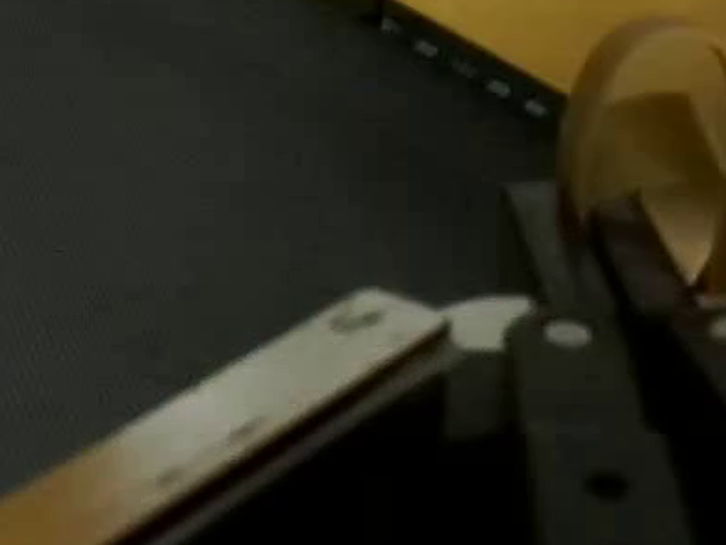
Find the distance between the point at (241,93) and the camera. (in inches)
16.6in.

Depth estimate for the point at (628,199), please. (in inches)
6.5in.

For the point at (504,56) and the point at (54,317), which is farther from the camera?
The point at (504,56).

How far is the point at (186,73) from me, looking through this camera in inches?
16.4in.

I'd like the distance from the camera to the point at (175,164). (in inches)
15.7in.

